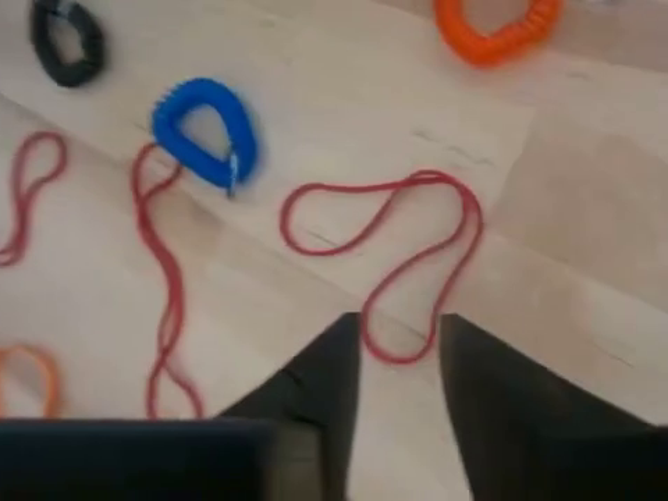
range to pixel (220, 249) - 20.9 centimeters
spatial distance pixel (469, 54) to pixel (631, 61) - 5.4 centimeters
pixel (469, 54) camera depth - 16.2 centimeters
pixel (653, 24) camera range - 14.2 centimeters
less depth (pixel (240, 259) vs pixel (599, 472)) - pixel (599, 472)
